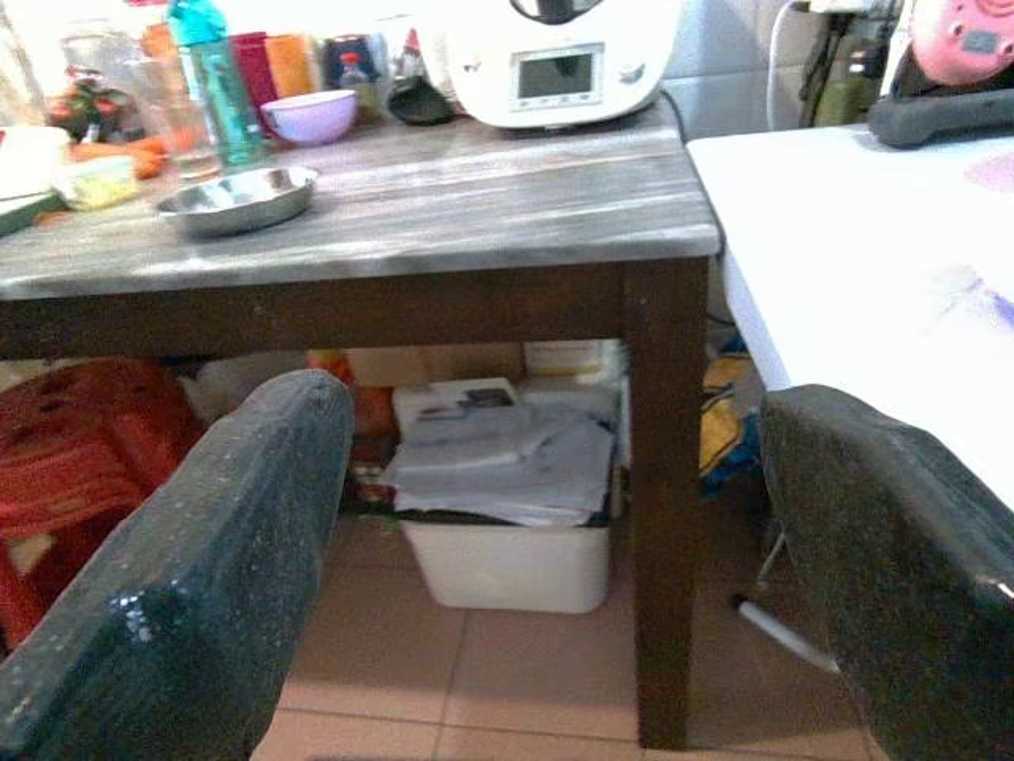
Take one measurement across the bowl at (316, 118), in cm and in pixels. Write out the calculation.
Actual span ≈ 12.3 cm
Opposite edges: (272, 126), (356, 111)
Span in the image = √((356 − 272)² + (126 − 111)²) = 85 px
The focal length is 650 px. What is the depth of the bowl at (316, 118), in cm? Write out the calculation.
Depth = focal length × actual span ÷ span in the image = 650 × 12.3 ÷ 85 = 94.1 cm
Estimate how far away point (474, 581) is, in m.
1.028
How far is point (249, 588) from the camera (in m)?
0.065
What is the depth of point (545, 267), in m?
0.475
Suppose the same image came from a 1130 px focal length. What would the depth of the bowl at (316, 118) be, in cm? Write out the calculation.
Depth = focal length × actual span ÷ span in the image = 1130 × 12.3 ÷ 85 = 163.5 cm
